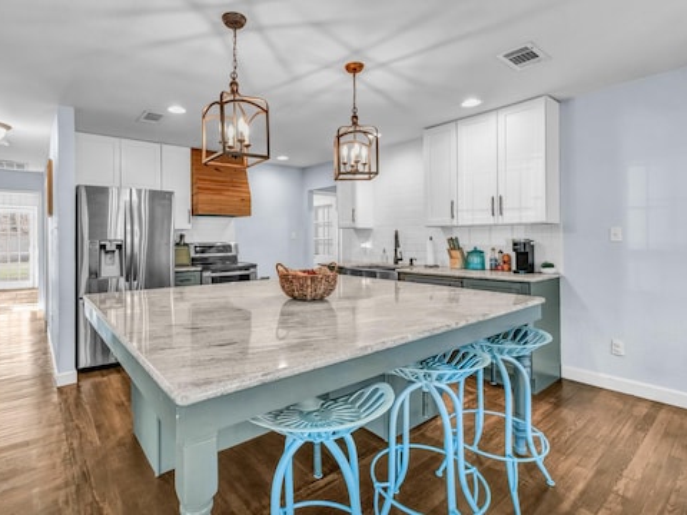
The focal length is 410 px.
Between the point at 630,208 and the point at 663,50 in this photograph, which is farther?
the point at 630,208

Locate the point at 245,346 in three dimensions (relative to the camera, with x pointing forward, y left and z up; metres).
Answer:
(1.23, 0.30, -0.27)

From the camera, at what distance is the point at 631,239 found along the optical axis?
3.36 m

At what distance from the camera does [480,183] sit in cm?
393

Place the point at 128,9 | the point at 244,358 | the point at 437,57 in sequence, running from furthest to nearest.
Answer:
the point at 437,57 > the point at 128,9 > the point at 244,358

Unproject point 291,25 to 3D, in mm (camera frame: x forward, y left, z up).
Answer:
(2185, 288, 1245)

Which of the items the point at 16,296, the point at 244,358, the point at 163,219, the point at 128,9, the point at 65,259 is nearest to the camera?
the point at 244,358

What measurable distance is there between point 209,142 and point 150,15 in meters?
2.70

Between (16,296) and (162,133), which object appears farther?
(16,296)

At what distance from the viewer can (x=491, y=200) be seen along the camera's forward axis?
3863mm

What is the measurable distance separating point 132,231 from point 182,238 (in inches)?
48.1

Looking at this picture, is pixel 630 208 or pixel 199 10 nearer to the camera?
pixel 199 10

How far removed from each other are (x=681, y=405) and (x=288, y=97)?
3647 millimetres

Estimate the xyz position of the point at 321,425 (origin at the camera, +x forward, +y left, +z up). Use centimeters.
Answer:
(120, 7, -49)

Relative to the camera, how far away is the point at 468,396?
3.25 meters

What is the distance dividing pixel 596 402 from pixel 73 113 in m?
4.75

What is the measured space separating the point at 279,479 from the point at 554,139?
139 inches

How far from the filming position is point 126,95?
3095 mm

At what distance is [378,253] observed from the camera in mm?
5383

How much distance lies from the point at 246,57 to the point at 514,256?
2.91 m

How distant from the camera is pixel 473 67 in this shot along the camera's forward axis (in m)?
2.87

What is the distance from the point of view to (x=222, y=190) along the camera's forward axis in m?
5.01

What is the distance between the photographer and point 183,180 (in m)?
4.72
